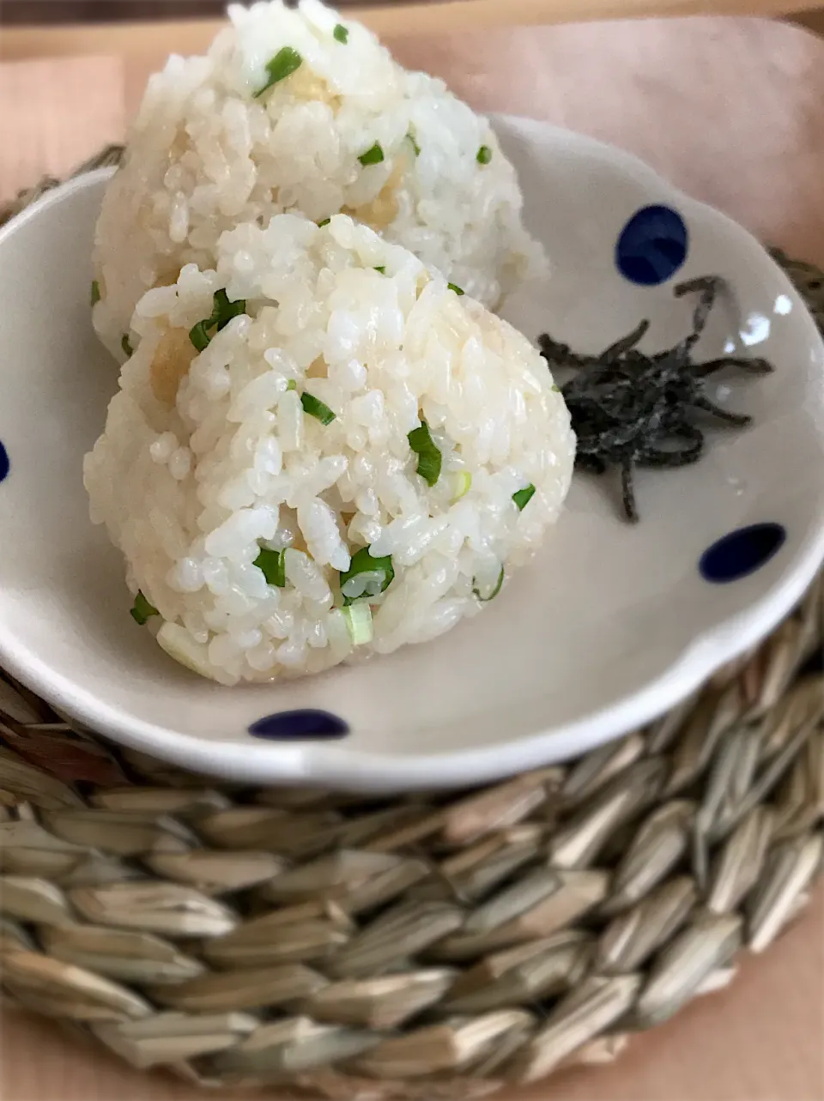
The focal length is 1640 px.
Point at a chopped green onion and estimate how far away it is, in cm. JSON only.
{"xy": [426, 454], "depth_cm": 23.5}
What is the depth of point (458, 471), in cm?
23.8
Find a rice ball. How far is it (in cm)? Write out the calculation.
Pixel: (322, 451)
Endpoints: (117, 544), (540, 359)
Size in the image = sqrt((540 - 117)^2 + (544 - 359)^2) = 462 px
Actual size: about 6.6 cm
Depth = focal length * actual size / size in the image = 1640 * 6.6 / 462 = 23.4 cm
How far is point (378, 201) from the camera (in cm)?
26.8
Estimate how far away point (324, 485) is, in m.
0.230
